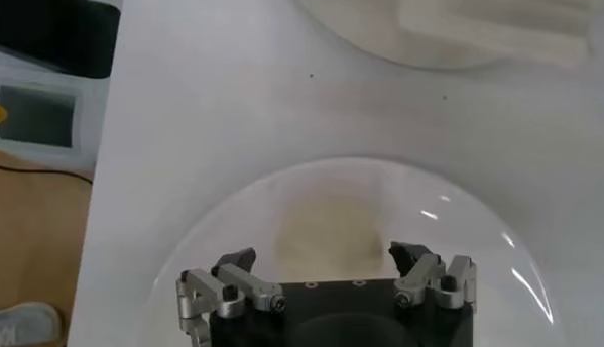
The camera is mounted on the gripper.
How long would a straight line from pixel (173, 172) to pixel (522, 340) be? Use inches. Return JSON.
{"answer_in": 11.9}
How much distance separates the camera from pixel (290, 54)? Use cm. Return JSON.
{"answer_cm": 26.7}
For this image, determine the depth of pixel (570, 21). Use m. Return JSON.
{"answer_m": 0.137}
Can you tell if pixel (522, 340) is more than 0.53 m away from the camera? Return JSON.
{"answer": false}
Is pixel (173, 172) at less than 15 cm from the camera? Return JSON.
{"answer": false}
